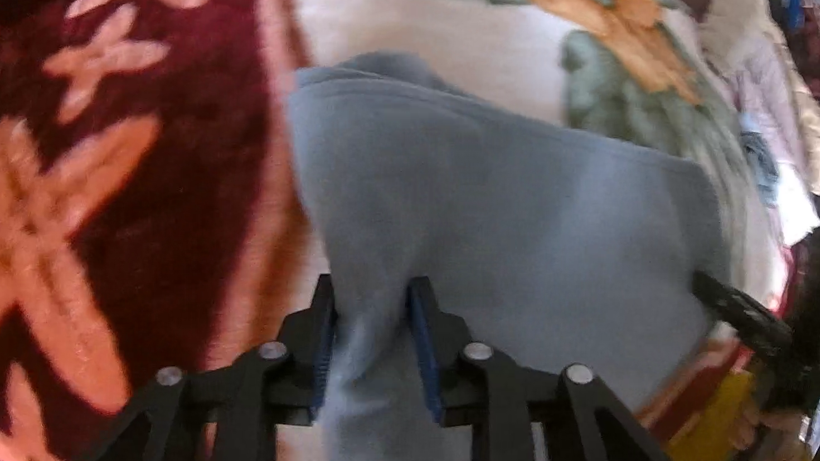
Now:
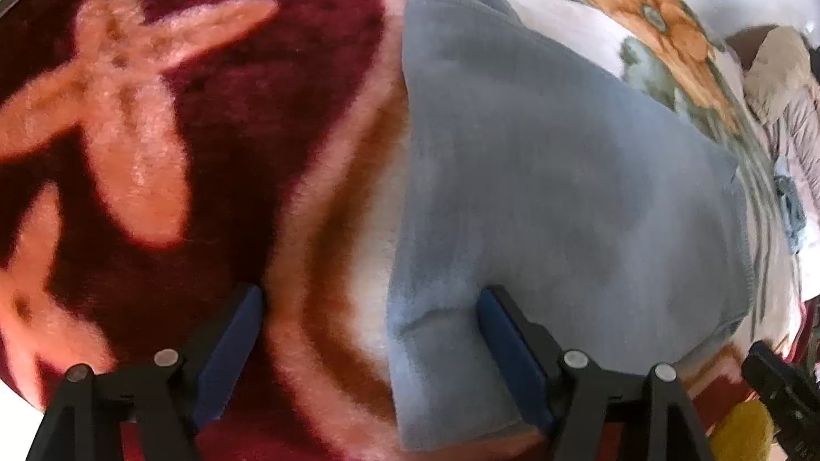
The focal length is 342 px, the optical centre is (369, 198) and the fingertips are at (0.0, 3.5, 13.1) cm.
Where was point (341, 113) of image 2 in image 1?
[235, 265]
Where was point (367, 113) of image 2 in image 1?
[262, 258]
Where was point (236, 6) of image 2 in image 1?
[117, 134]
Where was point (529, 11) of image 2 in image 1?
[448, 41]
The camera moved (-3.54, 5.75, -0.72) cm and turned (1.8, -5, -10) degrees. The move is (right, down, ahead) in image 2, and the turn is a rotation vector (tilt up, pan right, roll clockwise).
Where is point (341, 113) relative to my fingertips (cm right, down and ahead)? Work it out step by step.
Same point in image 1: (235, 265)
Lens distortion: small
With the camera's turn undone = (235, 265) rotated by (-1.8, 5, 10) degrees = (257, 253)
Parallax in y = 253 − 113 = 140 px
Pixels from centre = 253 − 198 = 55 px
Depth = (focal length × move down − pixels from centre × move ahead) / parallax = (342 × 5.75 − 55 × (-0.72)) / 140 = (1966.5 − (-39.6)) / 140 = 2006.1 / 140 = 14.3 cm
Right of the camera = (x − centre x) × depth / focal length = (341 − 369) × 14.3 / 342 = -1.2 cm
Down from the camera = (y − centre y) × depth / focal length = (113 − 198) × 14.3 / 342 = -3.6 cm
From the fingertips = (right, down, depth) − fingertips = (-1.2, -3.6, 14.3) − (0.0, 3.5, 13.1) = (-1.2, -7.1, 1.2) cm
Between the fingers? no
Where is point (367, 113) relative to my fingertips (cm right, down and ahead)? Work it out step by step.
Same point in image 1: (262, 258)
Lens distortion: small
With the camera's turn undone = (262, 258) rotated by (-1.8, 5, 10) degrees = (284, 251)
Parallax in y = 251 − 113 = 138 px
Pixels from centre = 251 − 198 = 53 px
Depth = (focal length × move down − pixels from centre × move ahead) / parallax = (342 × 5.75 − 53 × (-0.72)) / 138 = (1966.5 − (-38.16)) / 138 = 2004.66 / 138 = 14.5 cm
Right of the camera = (x − centre x) × depth / focal length = (367 − 369) × 14.5 / 342 = -0.1 cm
Down from the camera = (y − centre y) × depth / focal length = (113 − 198) × 14.5 / 342 = -3.6 cm
From the fingertips = (right, down, depth) − fingertips = (-0.1, -3.6, 14.5) − (0.0, 3.5, 13.1) = (-0.1, -7.1, 1.4) cm
Between the fingers? no
